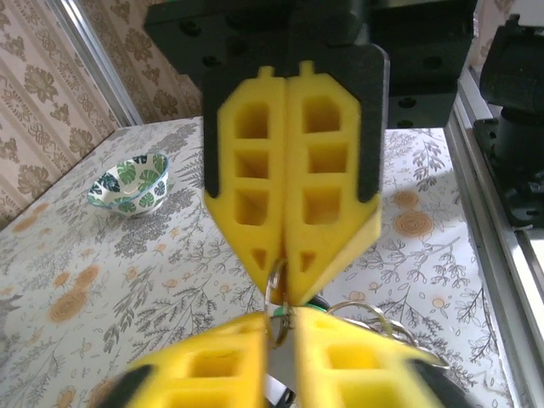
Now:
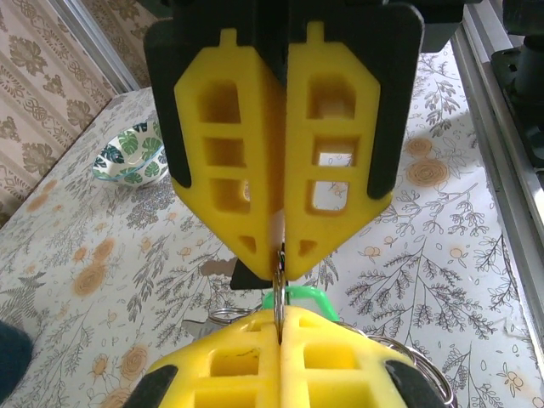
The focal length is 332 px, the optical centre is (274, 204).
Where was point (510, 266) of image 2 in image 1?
[490, 319]
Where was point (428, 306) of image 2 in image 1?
hidden
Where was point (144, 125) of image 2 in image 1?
[144, 157]
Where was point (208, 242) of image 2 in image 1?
[195, 276]
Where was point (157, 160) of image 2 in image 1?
[153, 191]
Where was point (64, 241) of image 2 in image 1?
[46, 265]
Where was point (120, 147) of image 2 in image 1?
[117, 176]
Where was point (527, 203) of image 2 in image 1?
[506, 259]
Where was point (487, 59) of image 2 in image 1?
[470, 126]
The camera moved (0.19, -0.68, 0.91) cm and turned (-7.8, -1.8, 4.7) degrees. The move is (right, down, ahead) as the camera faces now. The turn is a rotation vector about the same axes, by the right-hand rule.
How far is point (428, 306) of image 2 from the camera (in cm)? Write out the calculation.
Same point in image 1: hidden, so can't triangulate
Depth by eye: about 25.0 cm
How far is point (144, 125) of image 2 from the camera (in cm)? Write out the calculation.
Same point in image 1: (144, 157)
Lens distortion: small
Corrected for the turn = (144, 157) rotated by (7.8, 1.8, -4.7) degrees = (147, 121)
Shift in y = 121 - 125 = -4 px, too small to triangulate
Depth by eye: about 50.1 cm
